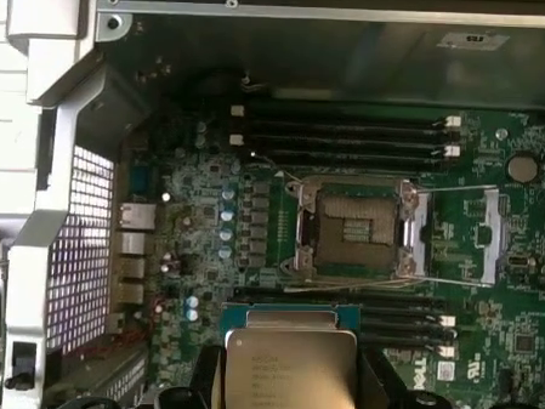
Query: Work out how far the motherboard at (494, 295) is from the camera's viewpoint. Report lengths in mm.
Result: Approximately 340 mm
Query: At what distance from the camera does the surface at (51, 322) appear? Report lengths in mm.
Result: Approximately 199 mm
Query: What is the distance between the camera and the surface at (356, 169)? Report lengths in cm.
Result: Approximately 34.6 cm
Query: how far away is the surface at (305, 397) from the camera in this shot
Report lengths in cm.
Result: Approximately 13.3 cm
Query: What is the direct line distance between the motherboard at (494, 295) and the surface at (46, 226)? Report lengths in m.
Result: Approximately 0.295 m
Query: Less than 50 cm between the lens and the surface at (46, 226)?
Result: Yep
